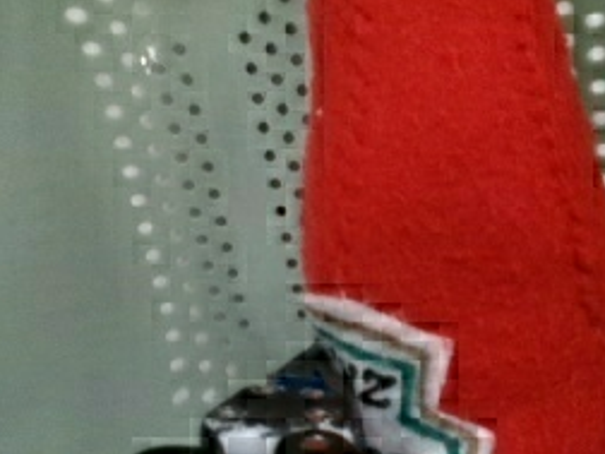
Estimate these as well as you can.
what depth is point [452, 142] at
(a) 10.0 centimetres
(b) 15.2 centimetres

b

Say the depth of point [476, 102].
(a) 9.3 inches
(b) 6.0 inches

b

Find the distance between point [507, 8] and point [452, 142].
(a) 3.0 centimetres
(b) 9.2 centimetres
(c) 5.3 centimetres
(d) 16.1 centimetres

a

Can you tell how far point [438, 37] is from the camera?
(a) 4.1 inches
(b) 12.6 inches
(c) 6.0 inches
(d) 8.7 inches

c

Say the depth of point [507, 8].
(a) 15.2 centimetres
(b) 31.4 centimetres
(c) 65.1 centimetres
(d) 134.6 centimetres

a

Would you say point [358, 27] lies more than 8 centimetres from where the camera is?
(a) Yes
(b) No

a

